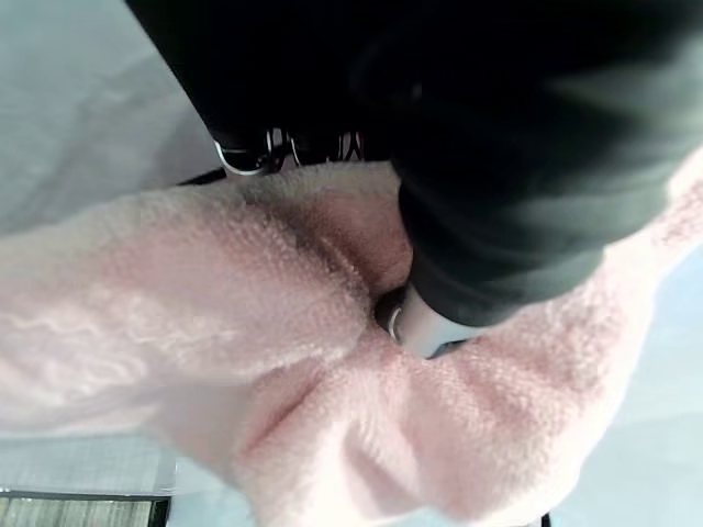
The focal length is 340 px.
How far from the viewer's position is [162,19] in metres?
0.06

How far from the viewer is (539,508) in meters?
0.13

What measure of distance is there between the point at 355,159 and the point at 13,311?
18.9cm

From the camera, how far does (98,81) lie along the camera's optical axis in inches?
5.92

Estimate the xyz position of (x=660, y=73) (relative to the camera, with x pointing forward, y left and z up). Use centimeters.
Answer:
(4.5, -4.0, 2.8)

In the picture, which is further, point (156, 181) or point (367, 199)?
point (156, 181)

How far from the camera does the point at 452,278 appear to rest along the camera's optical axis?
80mm

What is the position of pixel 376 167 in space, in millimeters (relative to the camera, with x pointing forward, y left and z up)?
(115, -6, 39)

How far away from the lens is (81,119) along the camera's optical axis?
0.16m

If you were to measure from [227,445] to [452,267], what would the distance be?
0.488 feet

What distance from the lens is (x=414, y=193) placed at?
0.231 feet

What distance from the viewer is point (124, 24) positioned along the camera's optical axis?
0.14m

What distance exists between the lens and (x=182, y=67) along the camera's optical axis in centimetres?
7.1

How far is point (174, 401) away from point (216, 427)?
3.0 cm

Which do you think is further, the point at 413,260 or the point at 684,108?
the point at 413,260

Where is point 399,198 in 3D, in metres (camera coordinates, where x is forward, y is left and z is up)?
(0.080, -0.009, 0.020)

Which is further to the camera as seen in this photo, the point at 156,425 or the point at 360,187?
the point at 156,425

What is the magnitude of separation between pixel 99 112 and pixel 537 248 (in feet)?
0.64

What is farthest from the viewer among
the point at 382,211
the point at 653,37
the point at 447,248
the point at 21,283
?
the point at 21,283

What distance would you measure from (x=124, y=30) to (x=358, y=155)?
11.4 centimetres

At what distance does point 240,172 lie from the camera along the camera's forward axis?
0.12 m

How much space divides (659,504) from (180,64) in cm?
95.1

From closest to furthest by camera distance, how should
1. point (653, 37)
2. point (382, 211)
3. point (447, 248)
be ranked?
point (653, 37), point (447, 248), point (382, 211)
